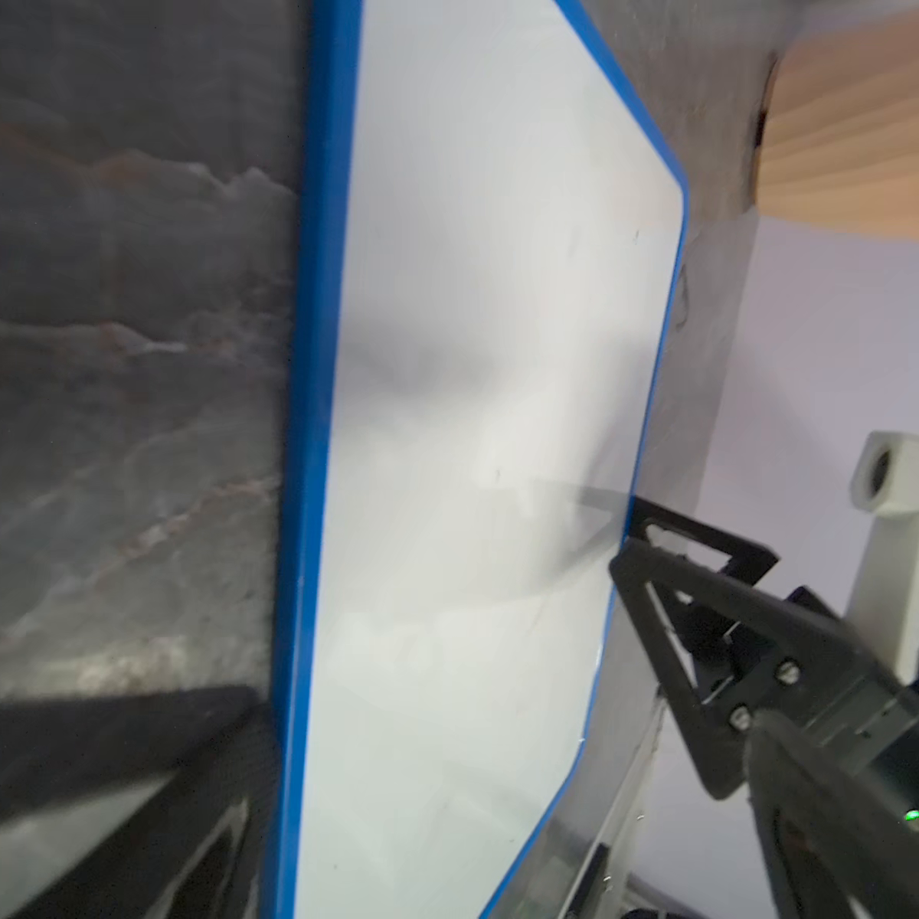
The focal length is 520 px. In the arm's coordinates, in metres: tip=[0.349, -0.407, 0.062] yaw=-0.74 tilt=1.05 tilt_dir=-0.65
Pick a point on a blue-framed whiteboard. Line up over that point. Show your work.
Blue-framed whiteboard: at (494, 183)
Going straight down, the gripper lands at: (350, 665)
Error right in the picture ≈ 0.054 m
Error up in the picture ≈ 0.092 m
Picture right, in the arm's axes = (cos(yaw), sin(yaw)) = (cos(-0.74), sin(-0.74)) = (0.738, -0.674)
Picture up, in the arm's axes = (-sin(yaw), cos(yaw)) = (0.674, 0.738)
Move = error right × picture right + error up × picture up = 0.054 × (0.738, -0.674) + 0.092 × (0.674, 0.738) = (0.102, 0.031) m
New position = tip + move = (0.349, -0.407) + (0.102, 0.031) = (0.451, -0.376) m
Length of the move = √(0.102² + 0.031²) = 0.107 m
Lined up already (within 0.02 m)? 0.107 ≥ 0.02, so no
